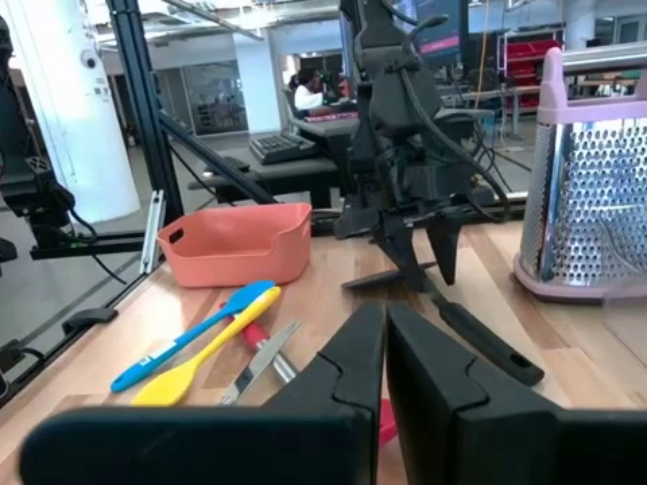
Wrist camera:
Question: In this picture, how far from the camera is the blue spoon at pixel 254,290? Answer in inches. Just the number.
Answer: 20.3

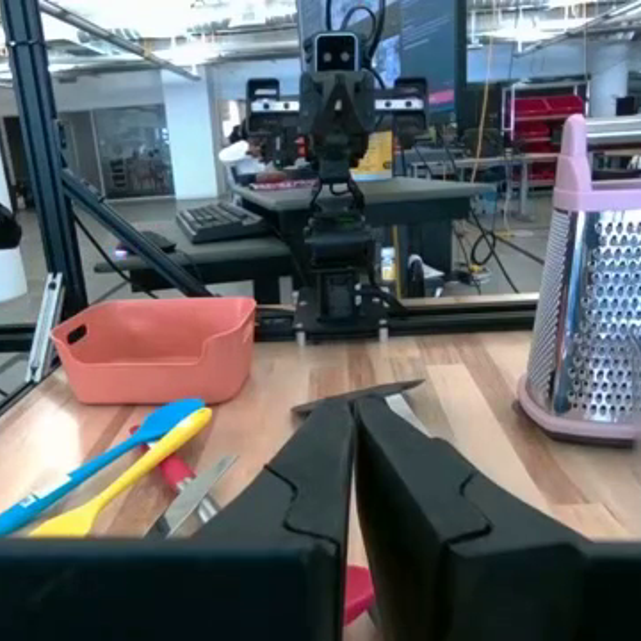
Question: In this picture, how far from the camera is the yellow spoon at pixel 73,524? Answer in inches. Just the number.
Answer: 15.4

